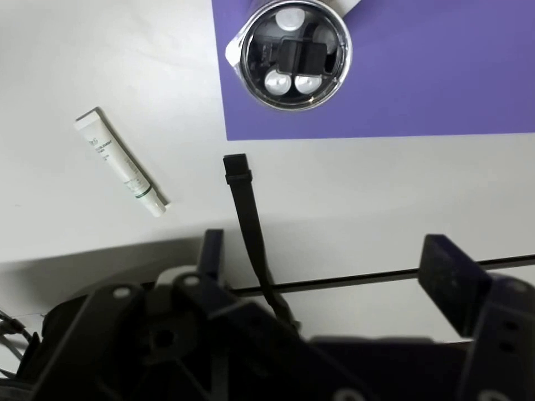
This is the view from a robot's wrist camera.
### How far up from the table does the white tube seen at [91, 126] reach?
About 1.8 centimeters.

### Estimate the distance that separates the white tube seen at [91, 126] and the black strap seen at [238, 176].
About 17.1 centimeters.

